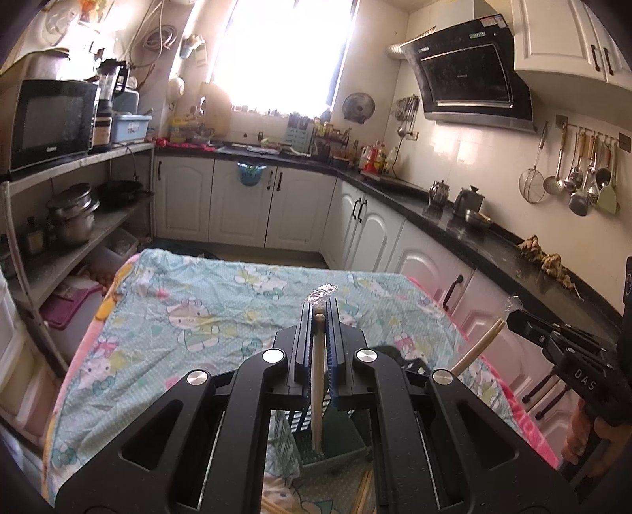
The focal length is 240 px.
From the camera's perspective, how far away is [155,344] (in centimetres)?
30.0

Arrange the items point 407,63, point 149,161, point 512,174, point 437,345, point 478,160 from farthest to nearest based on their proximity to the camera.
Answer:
point 407,63 > point 149,161 > point 478,160 > point 512,174 > point 437,345

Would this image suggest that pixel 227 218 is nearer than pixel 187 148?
No

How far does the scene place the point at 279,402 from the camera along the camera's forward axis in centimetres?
6.7

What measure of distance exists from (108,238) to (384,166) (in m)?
1.931

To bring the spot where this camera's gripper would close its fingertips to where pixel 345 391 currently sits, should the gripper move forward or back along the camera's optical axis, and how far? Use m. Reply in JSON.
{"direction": "back", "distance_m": 0.062}

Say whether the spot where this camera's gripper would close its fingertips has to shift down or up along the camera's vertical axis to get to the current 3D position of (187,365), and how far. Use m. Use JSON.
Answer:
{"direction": "down", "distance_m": 0.130}

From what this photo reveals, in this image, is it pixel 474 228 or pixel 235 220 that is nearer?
pixel 474 228

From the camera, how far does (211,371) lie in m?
0.295

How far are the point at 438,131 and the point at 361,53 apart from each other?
1110 millimetres

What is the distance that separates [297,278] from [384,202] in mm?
638

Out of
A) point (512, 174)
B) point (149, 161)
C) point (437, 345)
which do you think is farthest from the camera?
point (149, 161)

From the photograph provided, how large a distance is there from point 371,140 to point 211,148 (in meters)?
1.377

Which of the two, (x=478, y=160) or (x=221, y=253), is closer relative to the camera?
(x=478, y=160)

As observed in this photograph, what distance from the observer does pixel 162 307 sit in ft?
1.230

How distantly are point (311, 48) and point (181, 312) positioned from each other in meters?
2.318

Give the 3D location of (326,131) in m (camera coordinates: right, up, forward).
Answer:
(0.087, 1.014, 1.871)

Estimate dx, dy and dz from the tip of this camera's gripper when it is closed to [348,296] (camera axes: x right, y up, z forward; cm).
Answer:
(7.4, -6.7, 41.5)

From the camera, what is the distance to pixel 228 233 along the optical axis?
5.267ft

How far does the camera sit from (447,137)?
1.300m

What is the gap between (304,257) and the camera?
1.793 m

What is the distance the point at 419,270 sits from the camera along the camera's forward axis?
79.4cm

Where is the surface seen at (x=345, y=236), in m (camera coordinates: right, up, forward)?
(0.176, 0.091, 1.438)

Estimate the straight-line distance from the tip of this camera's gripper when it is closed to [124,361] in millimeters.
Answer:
331

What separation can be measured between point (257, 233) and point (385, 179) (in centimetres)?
92.9

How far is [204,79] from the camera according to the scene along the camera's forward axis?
1.487 metres

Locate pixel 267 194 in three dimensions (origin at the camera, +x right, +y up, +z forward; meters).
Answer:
(-0.313, 0.375, 1.540)
